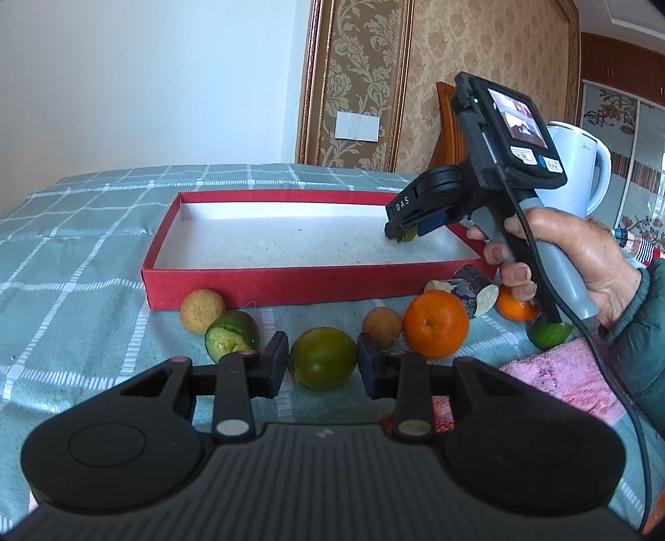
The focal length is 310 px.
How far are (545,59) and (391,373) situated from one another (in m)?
2.567

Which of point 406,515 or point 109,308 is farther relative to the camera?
point 109,308

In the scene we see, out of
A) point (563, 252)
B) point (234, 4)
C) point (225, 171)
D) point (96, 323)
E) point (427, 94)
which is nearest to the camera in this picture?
point (563, 252)

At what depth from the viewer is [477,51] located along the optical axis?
110.5 cm

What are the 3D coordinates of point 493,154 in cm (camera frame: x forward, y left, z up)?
(13.2, -8.5, 5.4)

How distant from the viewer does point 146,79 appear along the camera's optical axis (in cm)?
62.6

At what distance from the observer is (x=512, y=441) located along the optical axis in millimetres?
48

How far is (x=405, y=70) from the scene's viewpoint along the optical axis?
92.0cm

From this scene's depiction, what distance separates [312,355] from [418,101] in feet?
3.989

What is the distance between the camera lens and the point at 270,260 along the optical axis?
274 millimetres

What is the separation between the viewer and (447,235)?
1.159 feet

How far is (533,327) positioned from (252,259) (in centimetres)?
25.2

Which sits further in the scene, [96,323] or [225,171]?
[225,171]

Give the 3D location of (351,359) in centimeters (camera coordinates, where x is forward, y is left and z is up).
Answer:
(14.3, -1.3, -4.6)

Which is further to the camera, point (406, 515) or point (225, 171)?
point (225, 171)

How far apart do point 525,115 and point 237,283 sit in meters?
0.211

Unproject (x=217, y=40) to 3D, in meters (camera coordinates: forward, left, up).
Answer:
(0.667, 0.298, 0.627)

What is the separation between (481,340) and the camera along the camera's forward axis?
0.204 m

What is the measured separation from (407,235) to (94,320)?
31.2 centimetres

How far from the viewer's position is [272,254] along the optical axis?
288mm

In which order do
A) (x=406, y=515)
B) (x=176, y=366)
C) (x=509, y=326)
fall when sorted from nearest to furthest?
1. (x=406, y=515)
2. (x=176, y=366)
3. (x=509, y=326)

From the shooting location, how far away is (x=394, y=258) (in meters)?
0.311

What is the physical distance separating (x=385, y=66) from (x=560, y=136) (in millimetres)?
665
